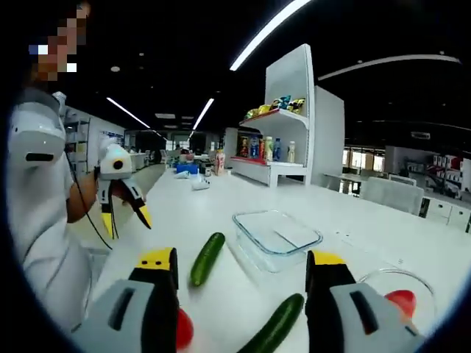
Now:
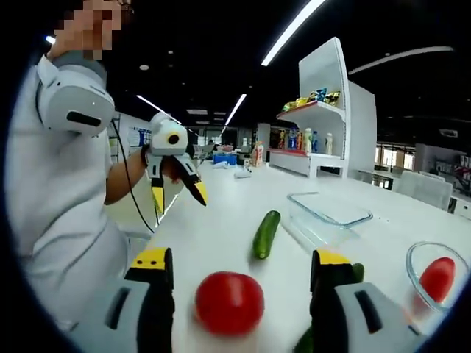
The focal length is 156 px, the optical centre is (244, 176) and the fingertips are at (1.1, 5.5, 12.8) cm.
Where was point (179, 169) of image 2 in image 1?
[127, 192]
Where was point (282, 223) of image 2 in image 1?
[227, 244]
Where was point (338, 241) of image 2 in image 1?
[286, 267]
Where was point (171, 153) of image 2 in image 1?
[119, 177]
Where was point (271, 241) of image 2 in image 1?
[211, 266]
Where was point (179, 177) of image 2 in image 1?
[127, 200]
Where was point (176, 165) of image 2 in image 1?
[124, 189]
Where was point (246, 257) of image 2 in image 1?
[187, 281]
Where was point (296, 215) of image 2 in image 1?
[241, 236]
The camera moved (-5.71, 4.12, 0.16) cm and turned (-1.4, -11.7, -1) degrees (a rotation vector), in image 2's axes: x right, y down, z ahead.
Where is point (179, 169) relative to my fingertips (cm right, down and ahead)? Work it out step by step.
Same point in image 1: (127, 192)
Lens distortion: too large to triangulate
Estimated depth ≈ 31.8 cm
Right of the camera ≈ -14.1 cm
Down from the camera ≈ -1.5 cm
Offset = (right, down, depth) - fingertips = (-14.1, -1.5, 31.8) - (1.1, 5.5, 12.8) = (-15.2, -7.0, 19.0) cm
Between the fingers? no
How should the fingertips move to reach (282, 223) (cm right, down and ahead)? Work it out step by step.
Same point in image 1: (227, 244)
Lens distortion: too large to triangulate
Estimated depth ≈ 34.1 cm
Right of the camera ≈ 8.7 cm
Down from the camera ≈ 11.0 cm
Offset = (right, down, depth) - fingertips = (8.7, 11.0, 34.1) - (1.1, 5.5, 12.8) = (7.6, 5.5, 21.3) cm
Between the fingers? no
